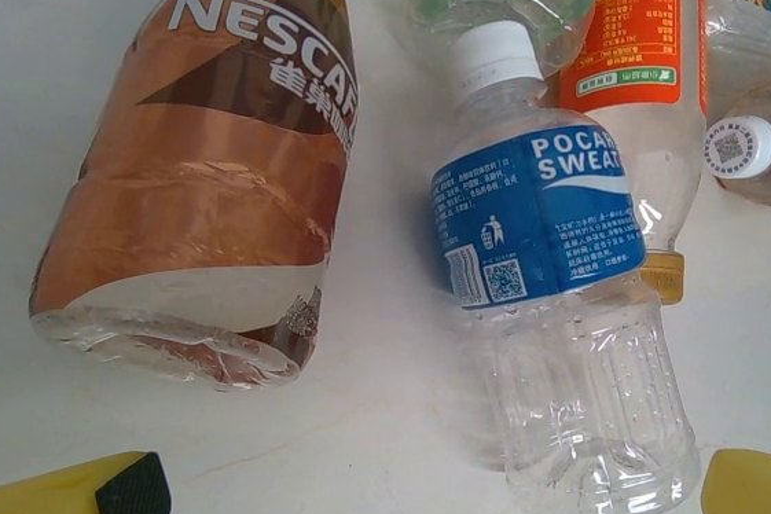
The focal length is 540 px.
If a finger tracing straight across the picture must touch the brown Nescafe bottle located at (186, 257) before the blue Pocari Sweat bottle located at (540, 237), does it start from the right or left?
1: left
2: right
1
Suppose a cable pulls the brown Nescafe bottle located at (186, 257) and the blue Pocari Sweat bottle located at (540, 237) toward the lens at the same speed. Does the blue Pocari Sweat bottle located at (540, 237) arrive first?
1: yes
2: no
2
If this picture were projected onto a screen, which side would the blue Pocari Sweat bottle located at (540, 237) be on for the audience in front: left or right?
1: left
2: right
2
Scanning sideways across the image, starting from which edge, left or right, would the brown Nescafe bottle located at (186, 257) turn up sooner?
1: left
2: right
1
